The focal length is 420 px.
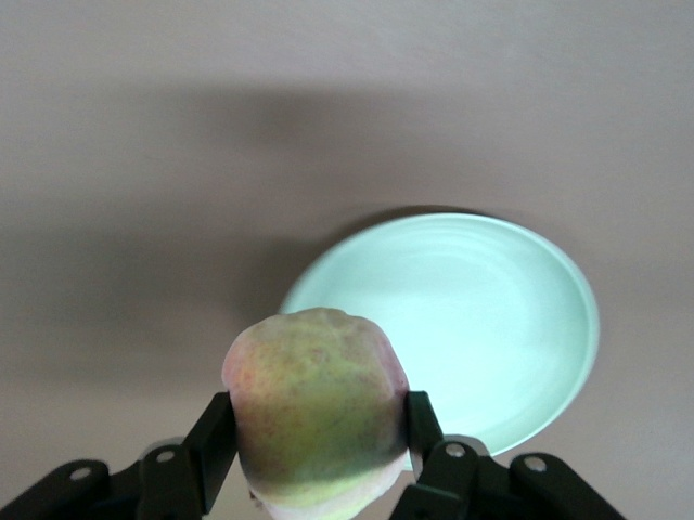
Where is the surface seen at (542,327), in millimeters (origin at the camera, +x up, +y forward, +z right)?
(-48, 305, 141)

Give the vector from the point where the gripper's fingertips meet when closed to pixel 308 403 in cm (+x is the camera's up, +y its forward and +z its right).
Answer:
(1.5, -3.1, -0.2)

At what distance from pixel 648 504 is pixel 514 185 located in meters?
0.36

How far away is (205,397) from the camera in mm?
344

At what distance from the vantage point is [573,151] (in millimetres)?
256

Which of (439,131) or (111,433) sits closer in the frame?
(439,131)

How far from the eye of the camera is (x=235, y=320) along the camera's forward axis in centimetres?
31.2

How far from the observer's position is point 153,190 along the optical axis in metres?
0.27

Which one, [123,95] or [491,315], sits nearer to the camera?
[123,95]

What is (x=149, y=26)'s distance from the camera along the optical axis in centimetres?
22.9

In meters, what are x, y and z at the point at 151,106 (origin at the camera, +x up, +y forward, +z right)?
(0.092, 0.247, -0.118)

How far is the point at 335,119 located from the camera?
25.0 centimetres

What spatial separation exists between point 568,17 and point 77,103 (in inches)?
11.16

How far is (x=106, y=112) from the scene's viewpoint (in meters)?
0.25

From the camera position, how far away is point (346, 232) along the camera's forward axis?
11.05 inches

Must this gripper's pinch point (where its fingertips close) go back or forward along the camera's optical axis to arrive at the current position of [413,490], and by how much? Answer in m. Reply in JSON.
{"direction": "back", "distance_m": 0.073}

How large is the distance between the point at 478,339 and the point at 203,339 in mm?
208

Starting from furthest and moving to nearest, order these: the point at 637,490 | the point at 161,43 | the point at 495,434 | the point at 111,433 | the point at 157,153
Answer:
the point at 637,490 → the point at 111,433 → the point at 495,434 → the point at 157,153 → the point at 161,43

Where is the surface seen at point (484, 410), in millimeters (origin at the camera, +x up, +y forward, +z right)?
(-120, 338, 109)

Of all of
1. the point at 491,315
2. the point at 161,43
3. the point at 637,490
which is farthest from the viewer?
the point at 637,490

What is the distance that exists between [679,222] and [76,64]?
386 mm

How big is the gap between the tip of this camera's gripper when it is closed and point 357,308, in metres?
0.14

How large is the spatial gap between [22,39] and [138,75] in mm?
63

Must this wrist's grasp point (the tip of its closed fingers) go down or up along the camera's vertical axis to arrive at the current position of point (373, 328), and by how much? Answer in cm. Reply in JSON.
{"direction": "up", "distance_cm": 3.4}

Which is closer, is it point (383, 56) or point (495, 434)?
point (383, 56)

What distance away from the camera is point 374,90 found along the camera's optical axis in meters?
0.24

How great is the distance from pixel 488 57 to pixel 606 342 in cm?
22.9
